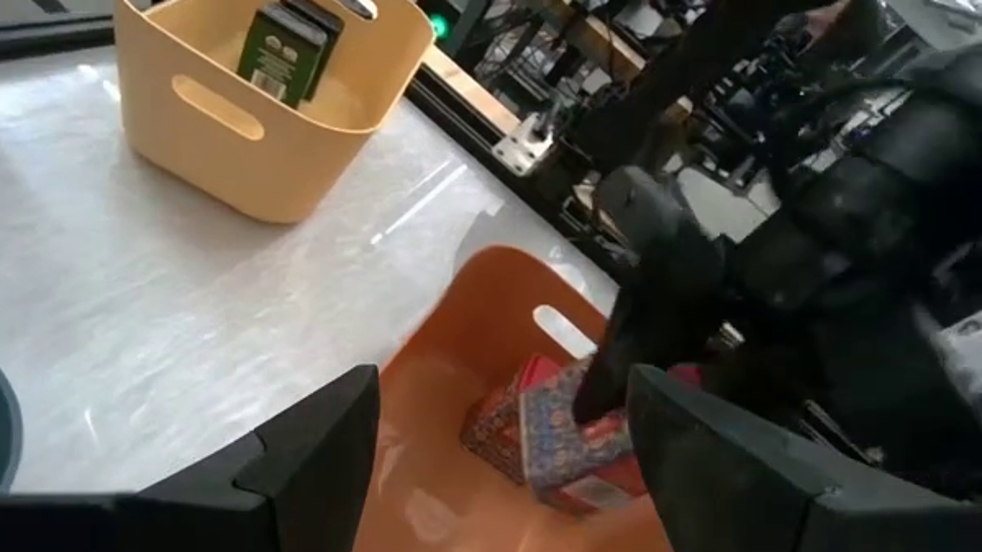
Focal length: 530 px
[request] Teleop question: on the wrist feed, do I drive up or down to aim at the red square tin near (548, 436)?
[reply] Move down in the image.
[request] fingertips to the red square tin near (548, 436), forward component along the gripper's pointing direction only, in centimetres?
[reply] Roughly 12.2 centimetres.
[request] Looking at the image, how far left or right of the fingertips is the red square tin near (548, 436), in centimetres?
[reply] Roughly 3.2 centimetres to the right for the red square tin near (548, 436).
